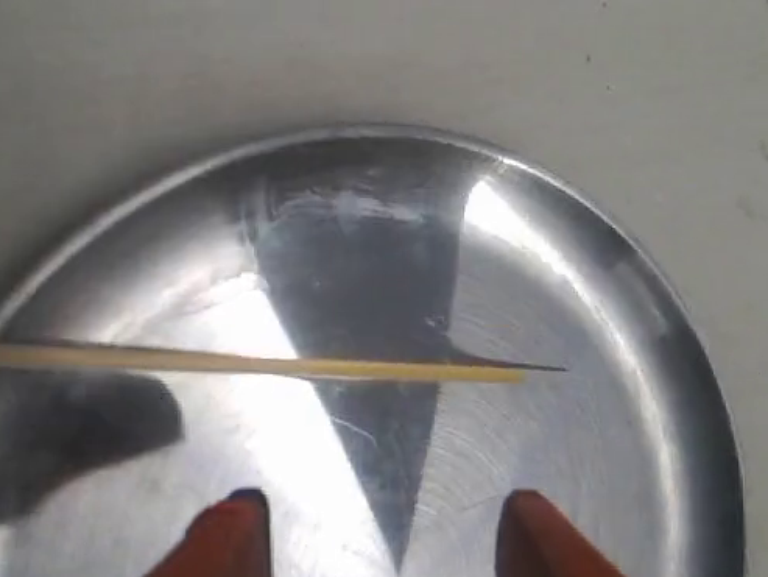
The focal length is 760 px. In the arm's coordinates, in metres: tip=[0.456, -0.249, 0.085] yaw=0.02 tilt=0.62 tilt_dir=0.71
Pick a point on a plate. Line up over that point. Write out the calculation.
Plate: at (619, 357)
Going straight down, the gripper lands at: (230, 473)
Gap right in the picture ≈ 0.128 m
Gap up in the picture ≈ 0.028 m
Picture right, in the arm's axes = (cos(yaw), sin(yaw)) = (cos(0.02), sin(0.02)) = (1.000, 0.020)
Picture up, in the arm's axes = (-sin(yaw), cos(yaw)) = (-0.020, 1.000)
Move = gap right × picture right + gap up × picture up = 0.128 × (1.000, 0.020) + 0.028 × (-0.020, 1.000) = (0.127, 0.031) m
Goal = tip + move = (0.456, -0.249) + (0.127, 0.031) = (0.583, -0.218) m
Distance to move = √(0.127² + 0.031²) = 0.131 m
Lined up before moving (within 0.02 m)? 0.131 ≥ 0.02, so no
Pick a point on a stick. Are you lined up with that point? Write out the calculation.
Stick: at (228, 364)
Going straight down, the gripper lands at: (230, 473)
Gap right in the picture ≈ 0.000 m
Gap up in the picture ≈ 0.027 m
Picture right, in the arm's axes = (cos(yaw), sin(yaw)) = (cos(0.02), sin(0.02)) = (1.000, 0.020)
Picture up, in the arm's axes = (-sin(yaw), cos(yaw)) = (-0.020, 1.000)
Move = gap right × picture right + gap up × picture up = 0.000 × (1.000, 0.020) + 0.027 × (-0.020, 1.000) = (-0.001, 0.027) m
Goal = tip + move = (0.456, -0.249) + (-0.001, 0.027) = (0.455, -0.222) m
Distance to move = √((-0.001)² + 0.027²) = 0.027 m
Lined up (within 0.02 m)? 0.027 ≥ 0.02, so no
